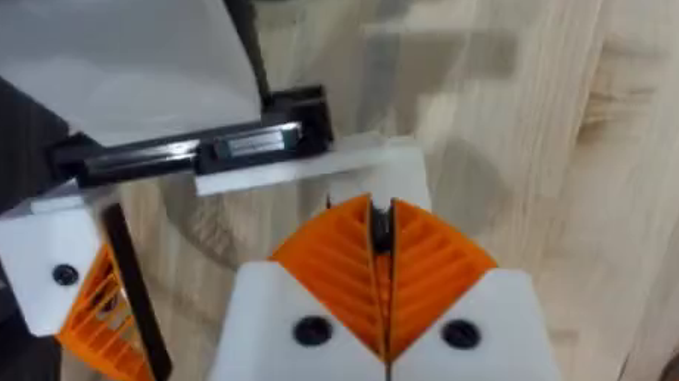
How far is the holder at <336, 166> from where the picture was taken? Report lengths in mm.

200 mm

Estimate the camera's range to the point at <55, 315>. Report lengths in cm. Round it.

23 cm

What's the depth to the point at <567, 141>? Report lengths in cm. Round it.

38 cm

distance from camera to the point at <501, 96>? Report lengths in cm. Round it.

37 cm

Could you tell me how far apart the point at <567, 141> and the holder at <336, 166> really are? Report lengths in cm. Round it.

25 cm

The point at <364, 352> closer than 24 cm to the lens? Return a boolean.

true

